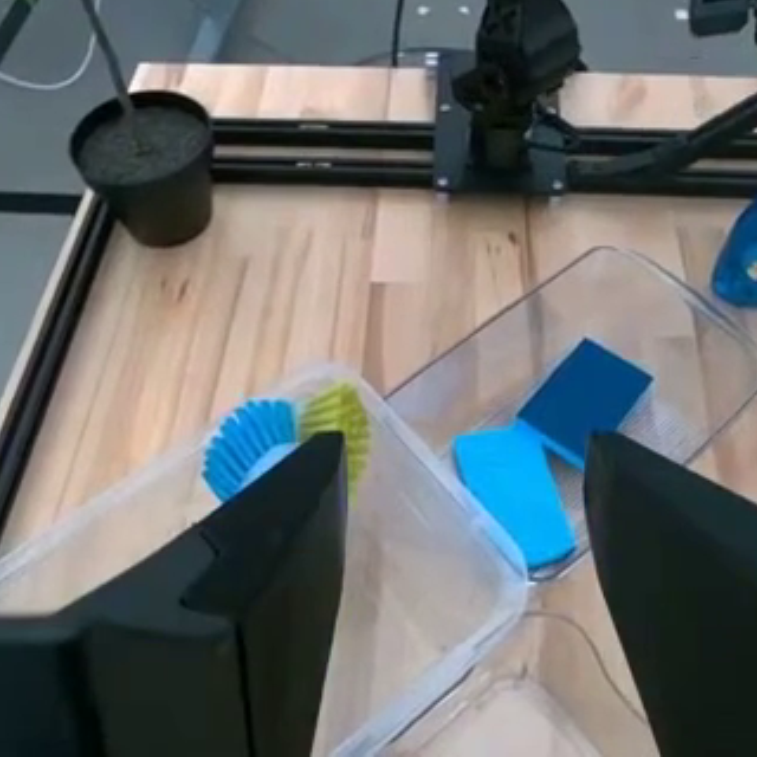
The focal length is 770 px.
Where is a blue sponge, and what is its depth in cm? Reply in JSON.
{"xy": [502, 460], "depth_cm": 55.4}
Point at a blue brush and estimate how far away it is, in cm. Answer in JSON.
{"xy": [256, 436], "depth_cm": 40.9}
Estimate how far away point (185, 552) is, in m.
0.071
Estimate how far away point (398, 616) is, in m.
0.514
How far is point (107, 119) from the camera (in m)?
0.671
